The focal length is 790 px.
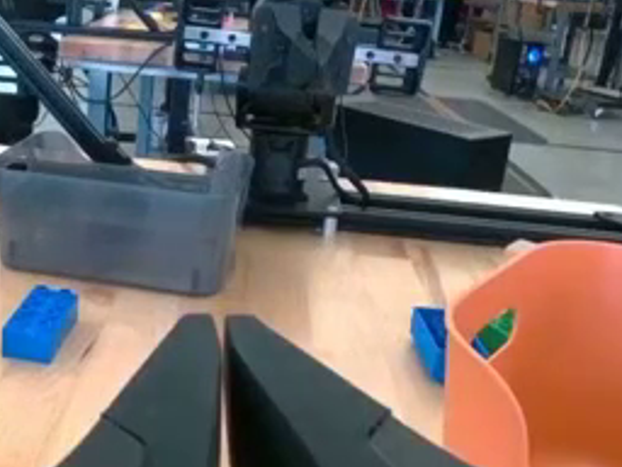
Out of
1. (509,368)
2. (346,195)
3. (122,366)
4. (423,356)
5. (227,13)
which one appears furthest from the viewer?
(346,195)

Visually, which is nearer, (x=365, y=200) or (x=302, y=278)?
(x=302, y=278)

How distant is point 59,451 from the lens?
1.241ft

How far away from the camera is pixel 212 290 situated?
1.883 feet

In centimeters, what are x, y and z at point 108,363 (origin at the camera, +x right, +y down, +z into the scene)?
(-12.5, 8.0, 46.7)

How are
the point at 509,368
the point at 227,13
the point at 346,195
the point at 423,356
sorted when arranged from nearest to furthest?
the point at 509,368
the point at 423,356
the point at 227,13
the point at 346,195

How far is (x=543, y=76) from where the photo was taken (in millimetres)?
5387

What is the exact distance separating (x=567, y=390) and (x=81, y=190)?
0.331m

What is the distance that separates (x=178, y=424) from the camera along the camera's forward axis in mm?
72

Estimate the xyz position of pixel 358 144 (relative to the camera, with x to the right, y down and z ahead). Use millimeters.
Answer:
(144, -300, 2712)

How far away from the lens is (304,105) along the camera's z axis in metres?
0.720

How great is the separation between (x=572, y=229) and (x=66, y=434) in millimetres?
549

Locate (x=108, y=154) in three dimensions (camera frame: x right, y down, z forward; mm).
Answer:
(-192, -74, 716)

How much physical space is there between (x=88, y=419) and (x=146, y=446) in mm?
368

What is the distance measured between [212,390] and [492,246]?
0.707 m

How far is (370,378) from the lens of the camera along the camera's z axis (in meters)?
0.500

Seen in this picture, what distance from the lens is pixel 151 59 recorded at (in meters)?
1.857

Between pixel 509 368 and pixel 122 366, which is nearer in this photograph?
pixel 509 368

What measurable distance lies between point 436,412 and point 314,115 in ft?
1.109

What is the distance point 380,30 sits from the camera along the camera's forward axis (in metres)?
0.609

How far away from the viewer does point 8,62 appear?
68.4 centimetres

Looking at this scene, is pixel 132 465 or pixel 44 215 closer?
pixel 132 465
